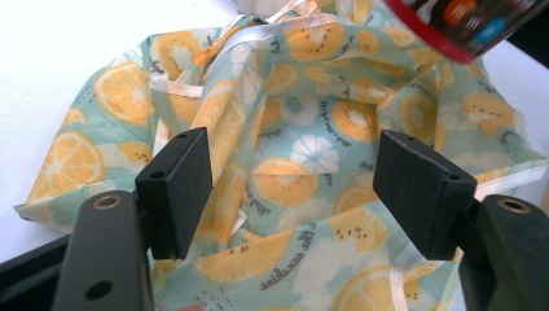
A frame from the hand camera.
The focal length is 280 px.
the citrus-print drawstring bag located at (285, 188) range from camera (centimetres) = 18.3
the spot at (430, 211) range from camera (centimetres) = 7.8
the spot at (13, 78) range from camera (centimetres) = 19.5
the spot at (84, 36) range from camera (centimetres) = 22.9
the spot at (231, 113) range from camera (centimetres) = 15.3
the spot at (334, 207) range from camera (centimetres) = 18.6
